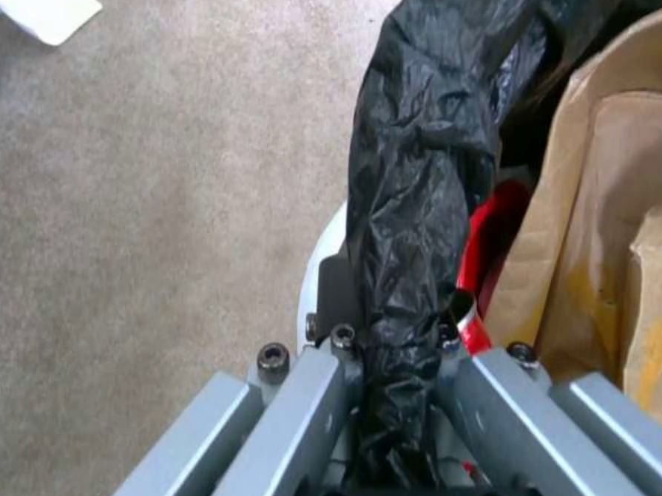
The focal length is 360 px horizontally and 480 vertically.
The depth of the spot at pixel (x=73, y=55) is 23.6 inches.
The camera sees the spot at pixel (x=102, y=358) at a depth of 18.1 inches.
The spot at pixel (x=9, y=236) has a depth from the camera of 19.1 inches.
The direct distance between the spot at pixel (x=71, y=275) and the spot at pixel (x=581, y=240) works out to 22.2 inches.
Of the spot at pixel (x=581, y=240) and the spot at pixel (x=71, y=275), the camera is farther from the spot at pixel (x=71, y=275).
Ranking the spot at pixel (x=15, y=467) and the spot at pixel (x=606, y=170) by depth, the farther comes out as the spot at pixel (x=15, y=467).
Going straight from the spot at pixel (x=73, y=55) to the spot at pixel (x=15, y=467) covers 18.5 inches.
